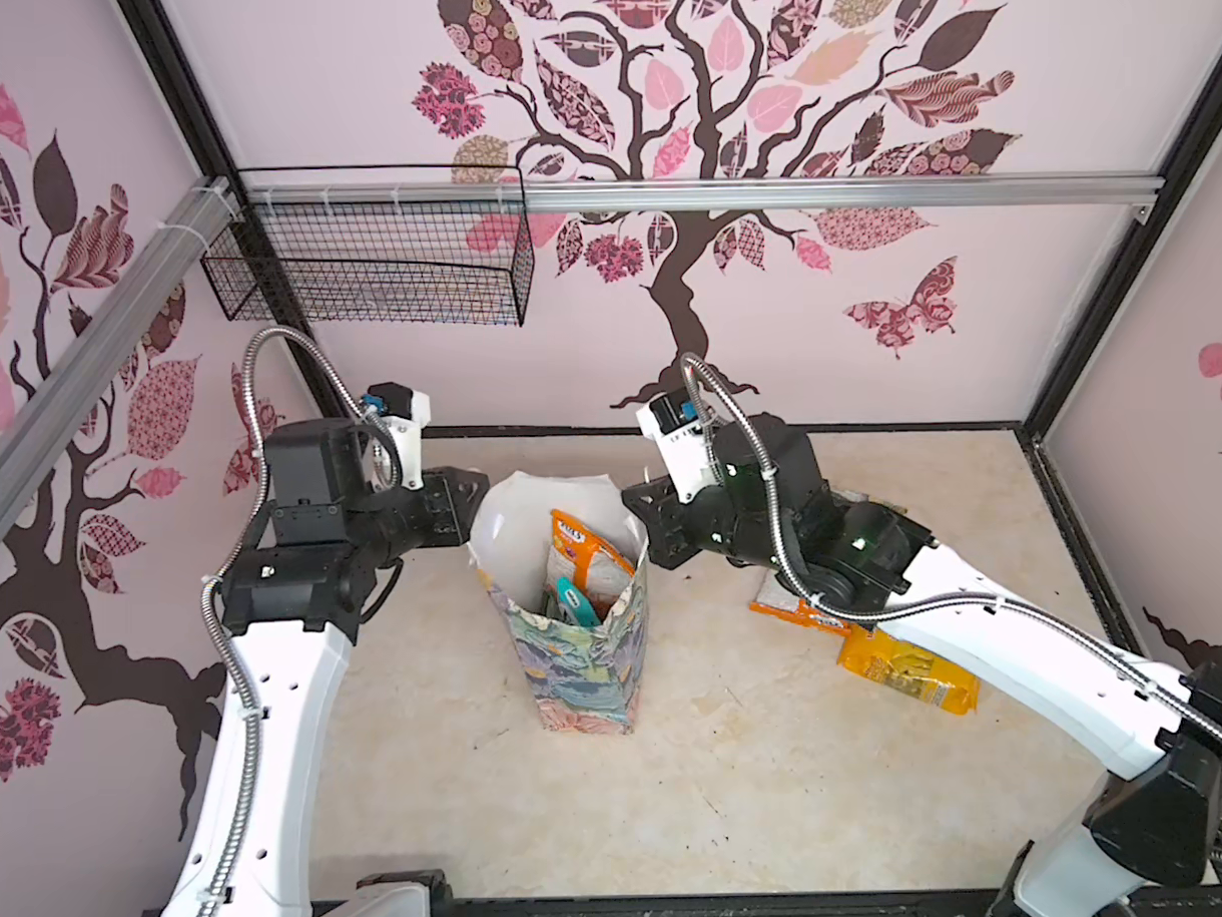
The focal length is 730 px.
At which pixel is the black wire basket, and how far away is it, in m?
(436, 267), 0.819 m
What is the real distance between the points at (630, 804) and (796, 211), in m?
0.794
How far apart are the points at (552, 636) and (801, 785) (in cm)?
37.3
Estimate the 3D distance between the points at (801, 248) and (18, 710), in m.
1.020
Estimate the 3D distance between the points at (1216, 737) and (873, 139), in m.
0.773
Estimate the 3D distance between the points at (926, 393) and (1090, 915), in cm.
83.2
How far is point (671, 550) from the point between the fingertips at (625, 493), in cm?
10.8
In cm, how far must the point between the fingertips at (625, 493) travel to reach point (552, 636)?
15.8
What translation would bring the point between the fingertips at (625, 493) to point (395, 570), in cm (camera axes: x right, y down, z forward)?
-19.4, 6.7, -8.5
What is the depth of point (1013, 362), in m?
1.216
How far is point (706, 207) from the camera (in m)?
0.989
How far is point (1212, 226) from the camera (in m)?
0.928
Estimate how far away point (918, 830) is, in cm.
83.4
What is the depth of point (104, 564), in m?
0.730
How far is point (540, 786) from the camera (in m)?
0.868
